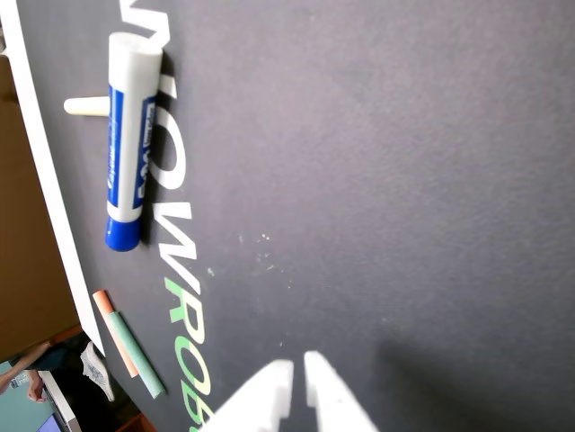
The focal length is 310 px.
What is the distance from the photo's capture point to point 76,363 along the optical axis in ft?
5.27

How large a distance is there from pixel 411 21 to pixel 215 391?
0.651 feet

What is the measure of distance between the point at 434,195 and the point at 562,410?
0.06 metres

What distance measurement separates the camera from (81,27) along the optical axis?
169 millimetres

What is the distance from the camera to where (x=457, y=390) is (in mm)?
83

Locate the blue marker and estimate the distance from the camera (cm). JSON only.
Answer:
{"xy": [128, 145], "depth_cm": 13.9}

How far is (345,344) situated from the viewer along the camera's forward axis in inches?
4.15

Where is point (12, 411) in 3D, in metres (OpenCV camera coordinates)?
(-1.436, 1.003, 1.575)

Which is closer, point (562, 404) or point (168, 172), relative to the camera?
point (562, 404)

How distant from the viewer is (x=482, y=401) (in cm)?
7.9

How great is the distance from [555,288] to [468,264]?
0.02 m

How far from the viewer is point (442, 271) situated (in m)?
0.08

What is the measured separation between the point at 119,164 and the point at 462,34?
14.1cm

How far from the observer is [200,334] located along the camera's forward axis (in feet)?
0.58

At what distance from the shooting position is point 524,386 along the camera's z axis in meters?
0.07

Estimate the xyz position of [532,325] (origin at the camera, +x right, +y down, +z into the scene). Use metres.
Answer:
(0.054, 0.023, 0.067)

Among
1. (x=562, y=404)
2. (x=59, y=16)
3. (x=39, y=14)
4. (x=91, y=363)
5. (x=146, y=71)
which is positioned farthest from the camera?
(x=91, y=363)

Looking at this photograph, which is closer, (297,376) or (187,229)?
(297,376)
